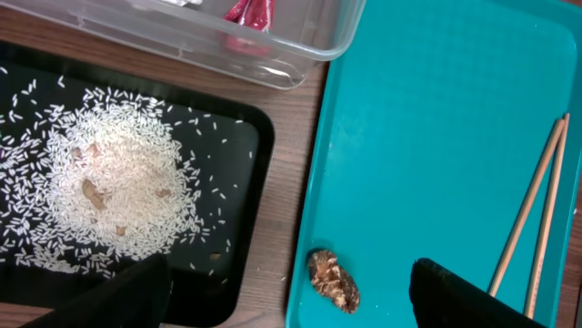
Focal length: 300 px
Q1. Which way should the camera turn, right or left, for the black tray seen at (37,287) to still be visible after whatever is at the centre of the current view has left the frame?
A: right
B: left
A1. B

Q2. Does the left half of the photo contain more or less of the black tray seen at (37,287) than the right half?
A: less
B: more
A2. B

